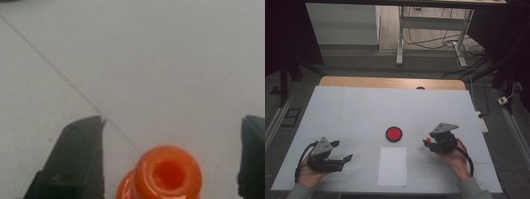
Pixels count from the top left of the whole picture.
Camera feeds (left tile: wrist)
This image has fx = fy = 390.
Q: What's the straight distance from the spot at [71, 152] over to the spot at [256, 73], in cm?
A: approx 10.5cm
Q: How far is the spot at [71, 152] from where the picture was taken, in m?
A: It's 0.083m away.
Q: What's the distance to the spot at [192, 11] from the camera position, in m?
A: 0.178m from the camera.
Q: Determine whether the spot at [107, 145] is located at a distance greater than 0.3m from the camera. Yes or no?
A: No.
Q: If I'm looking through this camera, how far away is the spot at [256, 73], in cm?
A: Estimated at 16.2cm.
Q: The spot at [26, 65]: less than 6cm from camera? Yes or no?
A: No.
